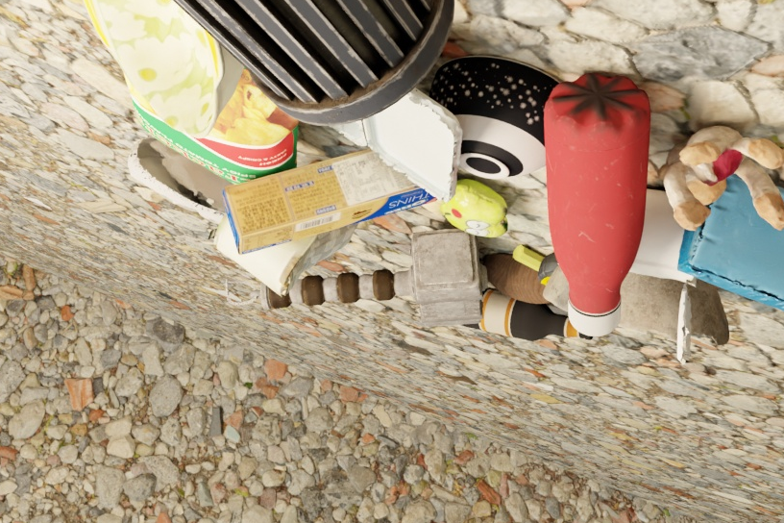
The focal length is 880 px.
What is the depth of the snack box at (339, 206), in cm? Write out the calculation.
Opposite edges: (236, 246), (430, 194)
Actual size across the line of sight ~ 19.0 cm
Size in pixels = sqrt((430 - 236)**2 + (246 - 194)**2) = 201 px
Depth = focal length * actual size / size in pixels = 880 * 19.0 / 201 = 83.2 cm
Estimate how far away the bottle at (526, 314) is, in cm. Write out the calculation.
Opposite edges: (480, 306), (592, 338)
Actual size across the line of sight ~ 16.0 cm
Size in pixels = sqrt((592 - 480)**2 + (338 - 306)**2) = 116 px
Depth = focal length * actual size / size in pixels = 880 * 16.0 / 116 = 121.4 cm
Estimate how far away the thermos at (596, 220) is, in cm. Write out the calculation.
Opposite edges: (596, 71), (596, 336)
Actual size across the line of sight ~ 20.8 cm
Size in pixels = 336 - 71 = 265 px
Depth = focal length * actual size / size in pixels = 880 * 20.8 / 265 = 69.1 cm
